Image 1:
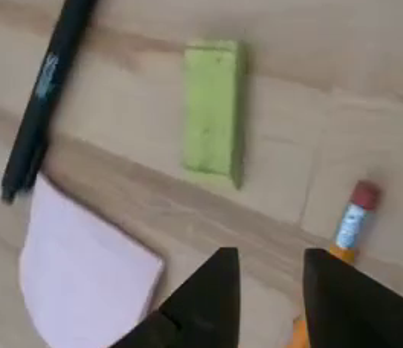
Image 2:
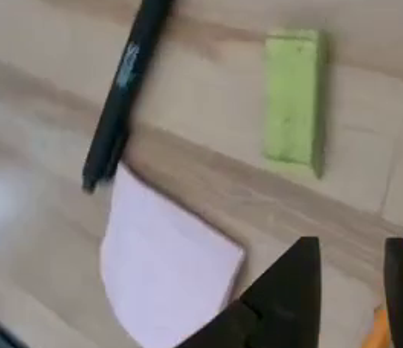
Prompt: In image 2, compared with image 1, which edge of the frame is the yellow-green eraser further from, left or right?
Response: Left

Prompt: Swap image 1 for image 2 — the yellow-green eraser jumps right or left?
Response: Right

